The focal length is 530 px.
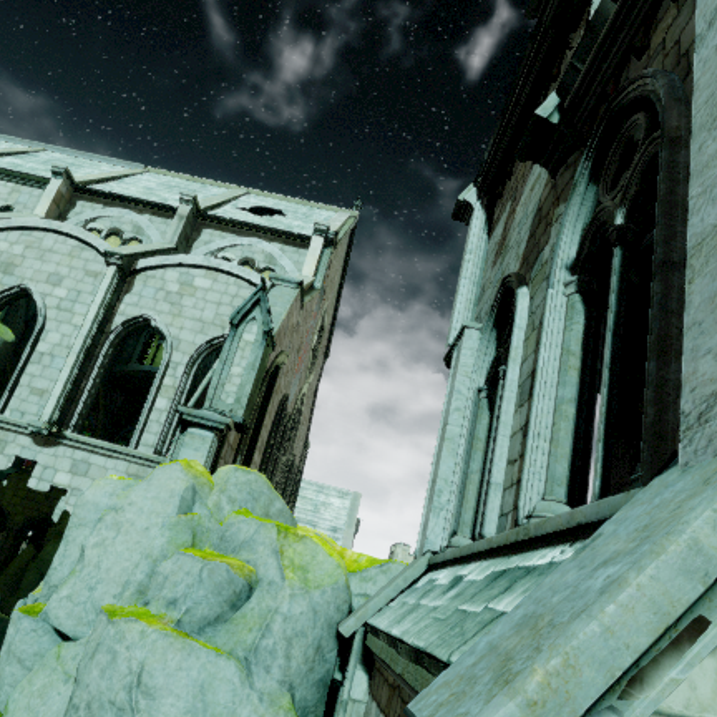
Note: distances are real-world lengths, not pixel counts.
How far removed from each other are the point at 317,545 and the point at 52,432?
10.7 meters

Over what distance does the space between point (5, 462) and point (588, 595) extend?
17.5m

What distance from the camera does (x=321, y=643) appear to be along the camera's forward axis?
7.89 m

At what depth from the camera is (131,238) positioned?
22.9 metres

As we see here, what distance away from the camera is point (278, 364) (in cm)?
1672

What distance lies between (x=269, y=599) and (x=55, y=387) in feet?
37.7

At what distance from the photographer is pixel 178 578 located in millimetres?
8033

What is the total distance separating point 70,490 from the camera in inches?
579

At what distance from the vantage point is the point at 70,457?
15.1 metres

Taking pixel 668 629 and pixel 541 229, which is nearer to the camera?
pixel 668 629

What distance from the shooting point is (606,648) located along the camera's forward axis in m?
1.70

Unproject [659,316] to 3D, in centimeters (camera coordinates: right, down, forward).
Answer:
(193, -25, 368)

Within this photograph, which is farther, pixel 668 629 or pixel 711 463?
pixel 711 463

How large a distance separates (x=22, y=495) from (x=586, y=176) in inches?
1343

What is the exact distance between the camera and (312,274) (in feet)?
71.2

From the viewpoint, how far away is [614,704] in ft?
5.57

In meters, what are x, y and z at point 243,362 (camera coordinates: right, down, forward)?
(-2.69, 0.14, 12.06)

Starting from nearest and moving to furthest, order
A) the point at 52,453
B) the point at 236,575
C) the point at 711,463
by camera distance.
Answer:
1. the point at 711,463
2. the point at 236,575
3. the point at 52,453

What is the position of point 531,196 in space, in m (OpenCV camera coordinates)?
(2.72, -2.52, 9.11)

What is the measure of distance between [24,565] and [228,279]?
65.9 feet

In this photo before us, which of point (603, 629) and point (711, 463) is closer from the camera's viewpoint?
point (603, 629)

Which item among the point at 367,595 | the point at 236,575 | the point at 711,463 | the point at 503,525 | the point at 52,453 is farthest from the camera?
the point at 52,453

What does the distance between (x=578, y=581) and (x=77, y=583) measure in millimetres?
9514
